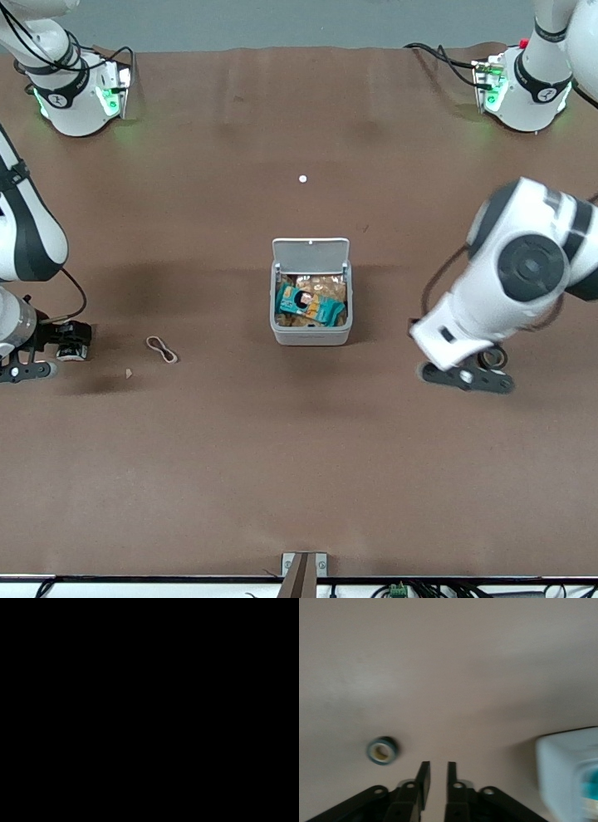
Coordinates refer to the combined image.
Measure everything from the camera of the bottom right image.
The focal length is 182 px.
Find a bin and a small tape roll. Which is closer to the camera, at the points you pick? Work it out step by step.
Bin: at (570, 771), depth ≈ 23.9 cm
Small tape roll: at (382, 750), depth ≈ 34.2 cm
Depths: 23.9 < 34.2
Closer: bin
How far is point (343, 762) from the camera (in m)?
0.349
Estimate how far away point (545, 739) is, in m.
0.323
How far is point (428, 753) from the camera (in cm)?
34.7
